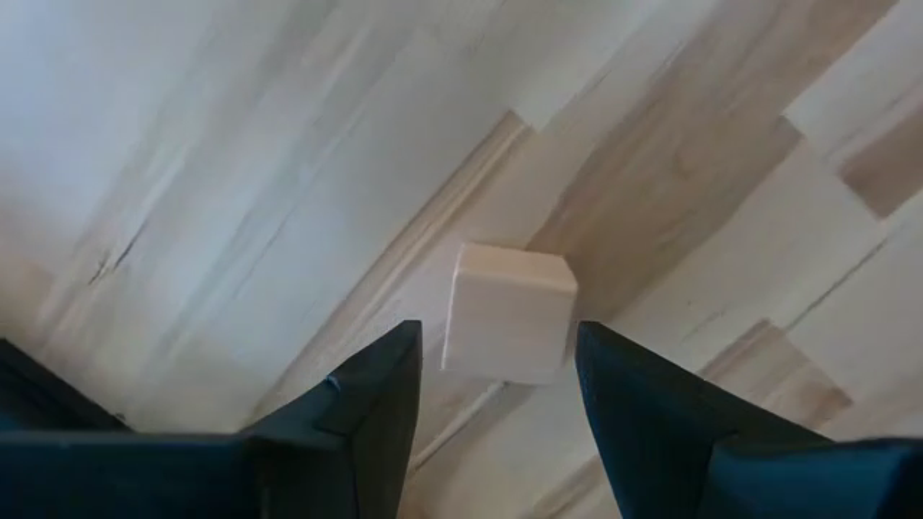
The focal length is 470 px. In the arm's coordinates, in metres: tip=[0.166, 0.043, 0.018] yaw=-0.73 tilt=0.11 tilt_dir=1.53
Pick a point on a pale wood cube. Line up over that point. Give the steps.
Pale wood cube: pixel (514, 286)
Spot straight below the gripper: (507, 327)
Gap right in the image ≈ 0.001 m
Gap up in the image ≈ 0.011 m
Image right, in the arm's axes = (cos(yaw), sin(yaw)) = (cos(-0.73), sin(-0.73)) = (0.745, -0.667)
Image up, in the arm's axes = (-sin(yaw), cos(yaw)) = (0.667, 0.745)
Move = gap right × image right + gap up × image up = 0.001 × (0.745, -0.667) + 0.011 × (0.667, 0.745) = (0.008, 0.008) m
New position = tip + move = (0.166, 0.043) + (0.008, 0.008) = (0.174, 0.051) m
Length of the move = √(0.008² + 0.008²) = 0.011 m
Lined up to begin with (within 0.02 m)? 0.011 < 0.02, so yes
